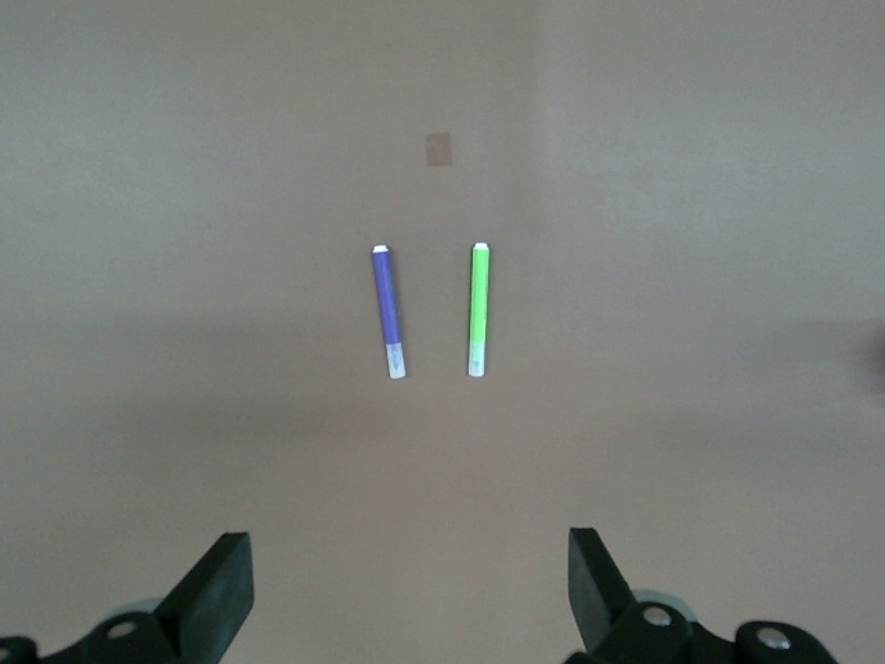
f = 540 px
> Which sideways direction, as seen in the image, moves the gripper away from the green pen at x=480, y=249?
a: left
b: right
a
> the move from the green pen at x=480, y=249 to the purple-blue pen at x=382, y=262 in camera left/right, up/down, forward/back?
a: left: 0.095 meters / down: 0.012 meters / forward: 0.001 meters
b: right: 0.095 meters / down: 0.012 meters / forward: 0.001 meters
a
